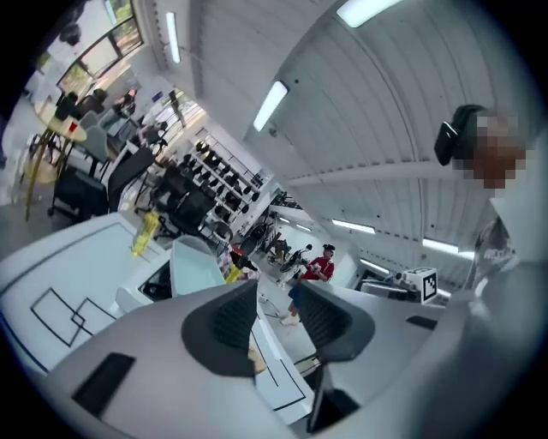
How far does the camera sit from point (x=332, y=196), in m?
It's roughly 3.184 m from the lens.

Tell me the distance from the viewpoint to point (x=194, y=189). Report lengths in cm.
Looks like 210.2 cm.

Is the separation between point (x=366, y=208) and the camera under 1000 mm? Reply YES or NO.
NO

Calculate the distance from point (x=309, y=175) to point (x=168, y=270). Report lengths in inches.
Around 131.0 in.

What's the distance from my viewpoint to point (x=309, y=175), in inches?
Point (x=309, y=175) sits about 124.0 in away.

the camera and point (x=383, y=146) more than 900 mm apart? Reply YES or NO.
YES

